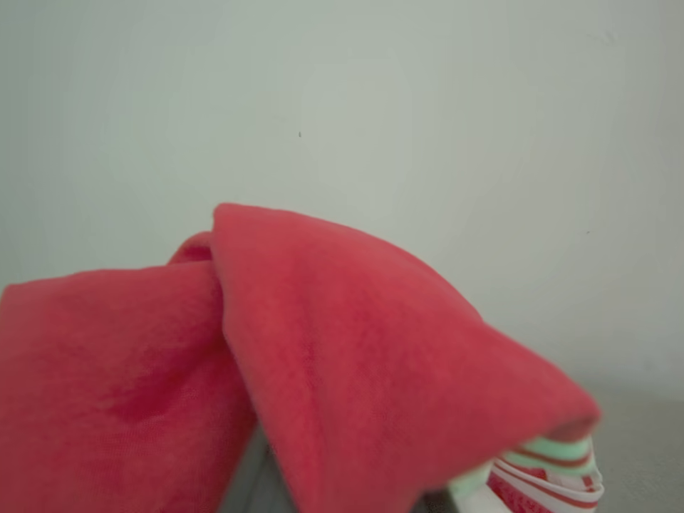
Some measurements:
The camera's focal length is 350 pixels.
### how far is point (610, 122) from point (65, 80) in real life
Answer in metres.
roughly 0.80 m

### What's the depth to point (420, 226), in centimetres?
roughly 59 cm

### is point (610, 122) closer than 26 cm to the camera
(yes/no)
no

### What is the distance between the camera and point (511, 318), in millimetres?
roughly 655 mm

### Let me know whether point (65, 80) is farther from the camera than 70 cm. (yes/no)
no

